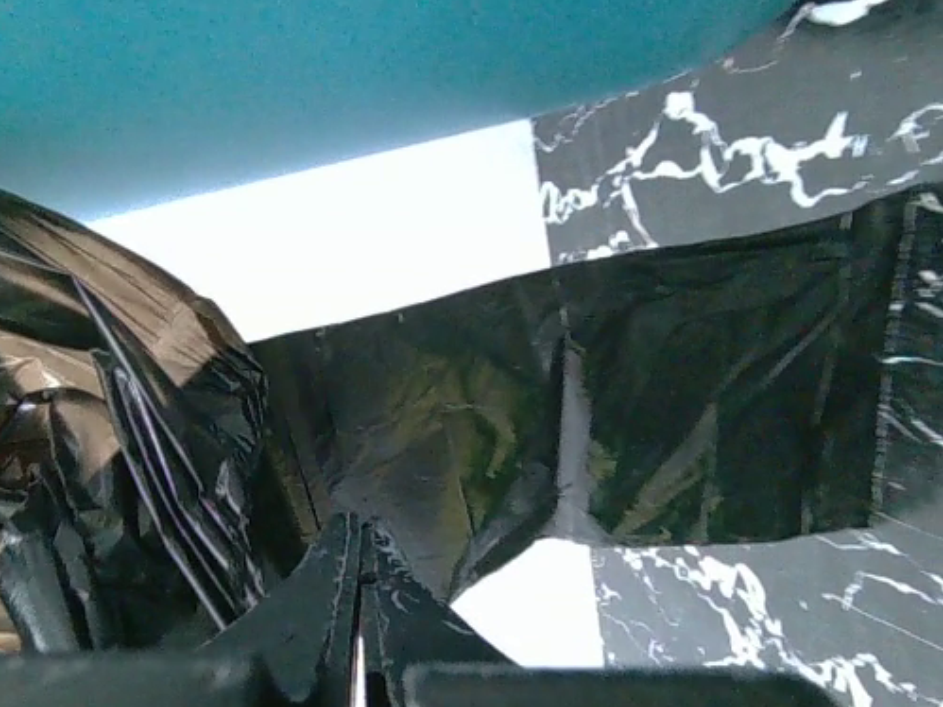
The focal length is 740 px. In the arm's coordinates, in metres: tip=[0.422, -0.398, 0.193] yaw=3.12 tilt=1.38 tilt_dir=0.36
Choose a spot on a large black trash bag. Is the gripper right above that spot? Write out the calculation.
Large black trash bag: pixel (110, 390)
Spot straight below the gripper: (361, 525)
Gap right in the picture ≈ -0.031 m
Gap up in the picture ≈ 0.016 m
Picture right, in the arm's axes = (cos(yaw), sin(yaw)) = (cos(3.12), sin(3.12)) = (-1.000, 0.022)
Picture up, in the arm's axes = (-sin(yaw), cos(yaw)) = (-0.022, -1.000)
Move = gap right · picture right + gap up · picture up = -0.031 · (-1.000, 0.022) + 0.016 · (-0.022, -1.000) = (0.031, -0.017) m
New position = tip + move = (0.422, -0.398) + (0.031, -0.017) = (0.453, -0.415) m
Length of the move = √(0.031² + (-0.017)²) = 0.035 m
Lined up (within 0.02 m)? 0.035 ≥ 0.02, so no
